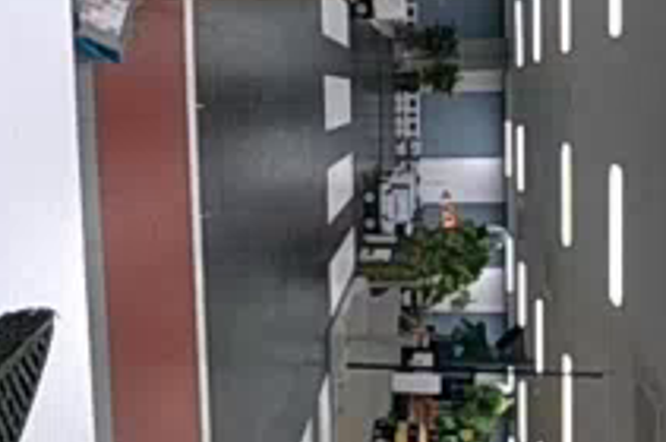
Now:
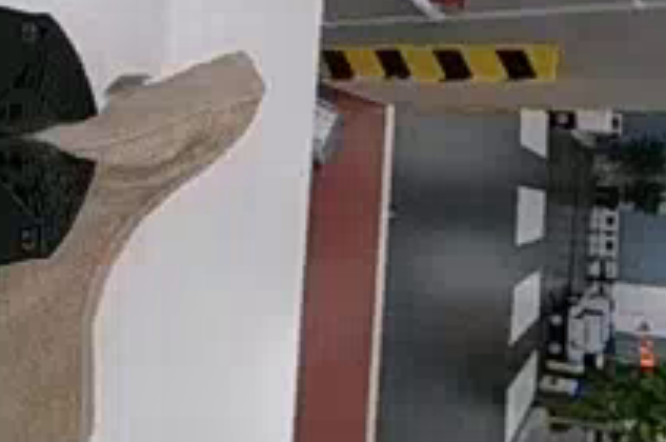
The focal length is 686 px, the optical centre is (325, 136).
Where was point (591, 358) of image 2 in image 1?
[402, 227]
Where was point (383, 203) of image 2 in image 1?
[189, 95]
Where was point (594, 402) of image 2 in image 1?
[407, 264]
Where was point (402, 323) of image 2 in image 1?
[221, 210]
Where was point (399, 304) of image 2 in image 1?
[216, 192]
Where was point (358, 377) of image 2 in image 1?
[182, 263]
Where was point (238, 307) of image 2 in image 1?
[5, 100]
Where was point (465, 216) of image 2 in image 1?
[274, 105]
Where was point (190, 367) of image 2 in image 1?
out of view
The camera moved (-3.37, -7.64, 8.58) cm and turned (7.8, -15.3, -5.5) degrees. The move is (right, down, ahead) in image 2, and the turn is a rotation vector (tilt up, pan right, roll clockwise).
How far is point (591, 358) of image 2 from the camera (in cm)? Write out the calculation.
Same point in image 1: (402, 227)
Lens distortion: small
With the camera's turn undone = (402, 227) rotated by (-7.8, 15.3, 5.5) degrees = (588, 352)
Shift in y = 352 − 358 = -6 px, too small to triangulate
Estimated depth ≈ 895.3 cm
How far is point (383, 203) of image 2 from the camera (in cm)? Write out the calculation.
Same point in image 1: (189, 95)
Lens distortion: small
With the camera's turn undone = (189, 95) rotated by (-7.8, 15.3, 5.5) degrees = (374, 185)
Shift in y = 185 − 203 = -18 px
Pixels from centre = 185 − 136 = 49 px
Depth = (focal length × move down − pixels from centre × move ahead) / shift = (686 × (-7.64) − 49 × 8.58) / (-18) = (-5241.04 − 420.42) / (-18) = -5661.46 / (-18) = 314.5 cm
